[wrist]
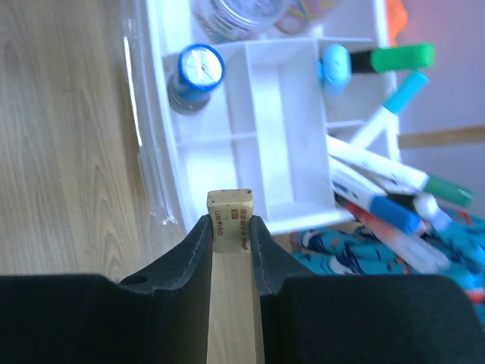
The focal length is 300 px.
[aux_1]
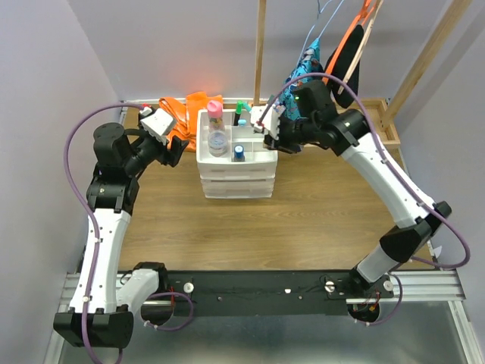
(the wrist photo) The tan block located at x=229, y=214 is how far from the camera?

That's 140 millimeters.

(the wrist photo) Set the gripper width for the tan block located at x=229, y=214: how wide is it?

The tan block located at x=229, y=214: about 18 millimeters.

